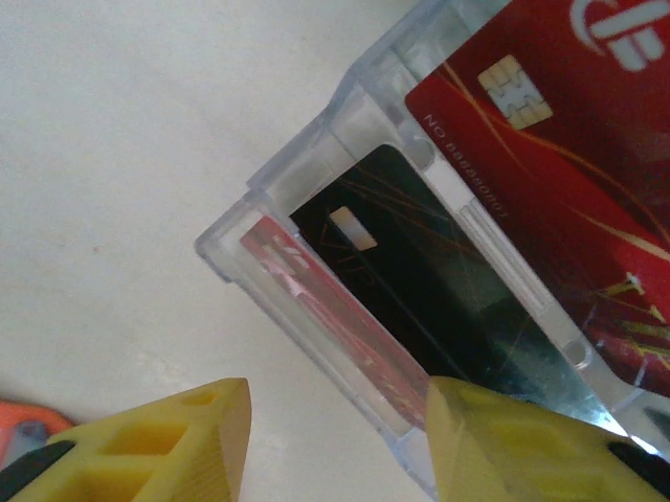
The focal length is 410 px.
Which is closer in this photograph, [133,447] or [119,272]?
[133,447]

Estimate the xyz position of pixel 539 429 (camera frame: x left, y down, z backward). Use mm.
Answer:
(-36, 31, -71)

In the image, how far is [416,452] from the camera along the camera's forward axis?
150 millimetres

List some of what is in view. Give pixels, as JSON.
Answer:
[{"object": "black card", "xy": [419, 261]}, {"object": "red card", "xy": [565, 157]}]

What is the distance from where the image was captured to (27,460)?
0.06m

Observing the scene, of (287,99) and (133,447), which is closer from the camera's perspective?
(133,447)

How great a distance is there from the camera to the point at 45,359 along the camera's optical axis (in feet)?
0.46

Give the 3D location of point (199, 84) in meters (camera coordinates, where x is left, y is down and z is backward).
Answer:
(0.041, -0.051, -0.125)

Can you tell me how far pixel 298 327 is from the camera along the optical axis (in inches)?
5.53

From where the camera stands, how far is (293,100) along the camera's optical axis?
0.418ft

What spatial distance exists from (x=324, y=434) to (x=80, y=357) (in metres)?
0.09

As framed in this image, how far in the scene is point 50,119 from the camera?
0.412ft

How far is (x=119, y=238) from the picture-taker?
0.436 feet

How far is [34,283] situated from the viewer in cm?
13.5

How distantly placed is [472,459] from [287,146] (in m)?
0.10

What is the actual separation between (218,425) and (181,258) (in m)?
0.08

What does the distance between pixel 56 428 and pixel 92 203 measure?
80mm
